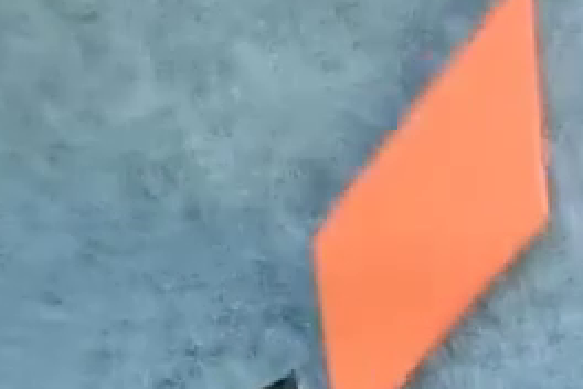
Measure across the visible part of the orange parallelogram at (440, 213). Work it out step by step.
Real span ≈ 2.6 cm
Edge pixels: (372, 158), (507, 268)
Span in the image = √((507 - 372)² + (268 - 158)²) = 174 px
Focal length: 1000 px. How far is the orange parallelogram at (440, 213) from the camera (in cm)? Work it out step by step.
Distance = focal length · real span / span in the image = 1000 · 2.6 / 174 = 14.9 cm
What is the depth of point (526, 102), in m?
0.140
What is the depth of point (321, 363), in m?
0.162
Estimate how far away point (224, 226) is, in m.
0.159
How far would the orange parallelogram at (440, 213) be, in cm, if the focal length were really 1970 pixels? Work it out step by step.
Distance = focal length · real span / span in the image = 1970 · 2.6 / 174 = 29.4 cm
